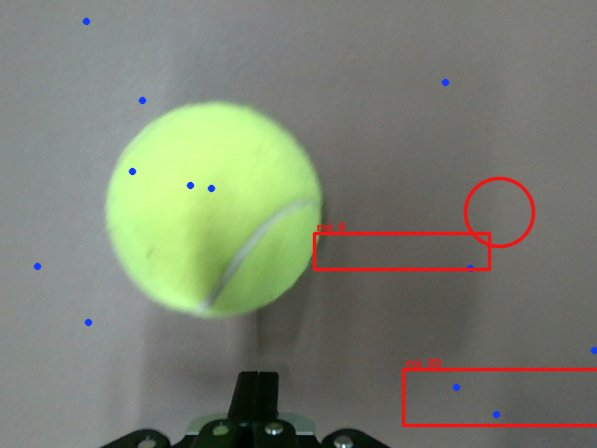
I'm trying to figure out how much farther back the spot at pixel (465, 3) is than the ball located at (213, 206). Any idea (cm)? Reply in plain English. Depth-wise, the spot at pixel (465, 3) exceeds the ball located at (213, 206) by 4.4 centimetres.
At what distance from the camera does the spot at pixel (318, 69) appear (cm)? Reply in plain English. The camera sees the spot at pixel (318, 69) at a depth of 16.1 centimetres.
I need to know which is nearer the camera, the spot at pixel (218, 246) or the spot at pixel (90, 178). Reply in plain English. Depth-wise, of the spot at pixel (218, 246) and the spot at pixel (90, 178), the nearer is the spot at pixel (218, 246).
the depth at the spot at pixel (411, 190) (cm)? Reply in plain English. The camera sees the spot at pixel (411, 190) at a depth of 17.1 centimetres.
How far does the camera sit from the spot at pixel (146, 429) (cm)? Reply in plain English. In camera coordinates, the spot at pixel (146, 429) has a depth of 11.2 centimetres.
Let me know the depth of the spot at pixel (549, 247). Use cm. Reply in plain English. The distance from the camera to the spot at pixel (549, 247) is 18.1 centimetres.
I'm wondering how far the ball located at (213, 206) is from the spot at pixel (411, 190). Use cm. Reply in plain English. A straight line from the spot at pixel (411, 190) to the ball located at (213, 206) would be 8.6 centimetres long.
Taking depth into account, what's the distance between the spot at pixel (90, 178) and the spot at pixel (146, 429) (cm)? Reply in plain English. The actual distance between the spot at pixel (90, 178) and the spot at pixel (146, 429) is close to 9.3 centimetres.
